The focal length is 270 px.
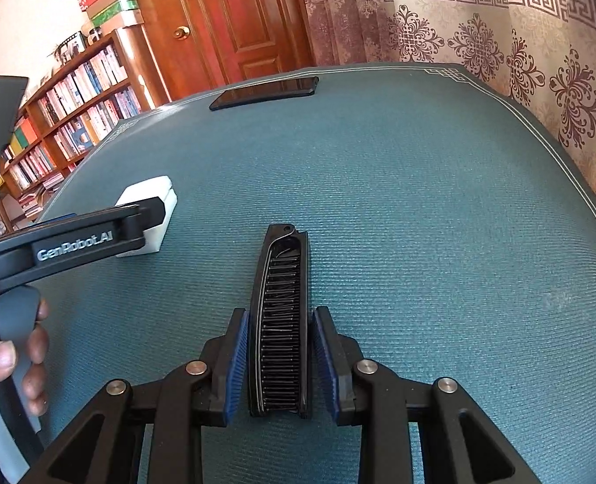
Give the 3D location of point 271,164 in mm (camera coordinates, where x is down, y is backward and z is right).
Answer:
(-67, -225, -22)

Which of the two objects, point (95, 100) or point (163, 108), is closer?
point (163, 108)

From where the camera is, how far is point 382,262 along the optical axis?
0.141 meters

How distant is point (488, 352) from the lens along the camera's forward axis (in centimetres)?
9.6

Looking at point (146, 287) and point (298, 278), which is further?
point (146, 287)

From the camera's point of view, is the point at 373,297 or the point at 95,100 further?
the point at 95,100

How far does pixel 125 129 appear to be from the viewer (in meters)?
0.460

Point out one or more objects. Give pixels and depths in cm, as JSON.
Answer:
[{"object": "black comb", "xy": [283, 323], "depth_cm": 11.3}]

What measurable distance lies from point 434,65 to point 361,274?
48.0 centimetres

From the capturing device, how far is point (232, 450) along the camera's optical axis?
8.9 cm

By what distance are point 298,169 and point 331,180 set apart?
0.108ft

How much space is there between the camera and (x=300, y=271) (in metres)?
0.130

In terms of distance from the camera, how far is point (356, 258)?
147 mm

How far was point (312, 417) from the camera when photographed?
95mm

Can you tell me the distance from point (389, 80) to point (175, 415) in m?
0.436

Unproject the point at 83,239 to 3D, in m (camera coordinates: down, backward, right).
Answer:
(-0.001, -0.091, -0.093)

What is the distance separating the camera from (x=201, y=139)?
29.8cm

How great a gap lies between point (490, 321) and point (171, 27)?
1.450 metres
